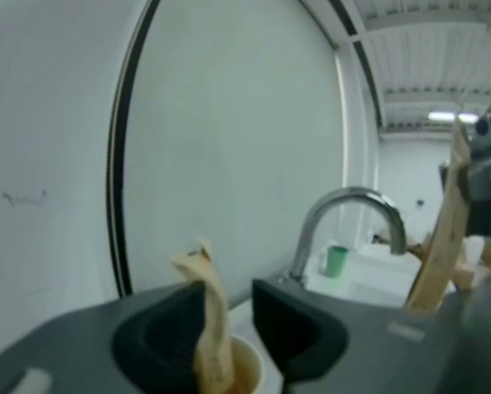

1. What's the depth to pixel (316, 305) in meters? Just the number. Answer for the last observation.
0.059
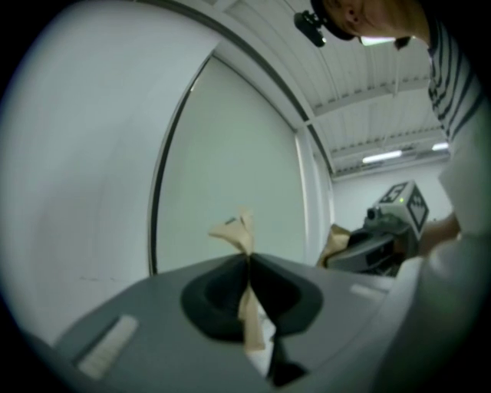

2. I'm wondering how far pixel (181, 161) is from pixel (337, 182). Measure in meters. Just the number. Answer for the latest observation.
4.836
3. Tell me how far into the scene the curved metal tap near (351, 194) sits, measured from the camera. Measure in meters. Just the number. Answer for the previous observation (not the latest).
0.191
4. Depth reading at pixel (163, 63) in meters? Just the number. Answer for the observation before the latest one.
0.253
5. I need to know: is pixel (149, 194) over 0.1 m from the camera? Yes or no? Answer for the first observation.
yes
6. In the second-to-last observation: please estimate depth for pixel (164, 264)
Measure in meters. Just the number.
0.290
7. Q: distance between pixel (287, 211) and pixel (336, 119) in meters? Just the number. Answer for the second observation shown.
2.142
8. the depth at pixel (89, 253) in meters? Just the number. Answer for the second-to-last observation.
0.175
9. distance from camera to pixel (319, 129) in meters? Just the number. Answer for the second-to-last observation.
0.832
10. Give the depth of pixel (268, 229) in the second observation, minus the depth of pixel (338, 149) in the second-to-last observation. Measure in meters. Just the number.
-0.380
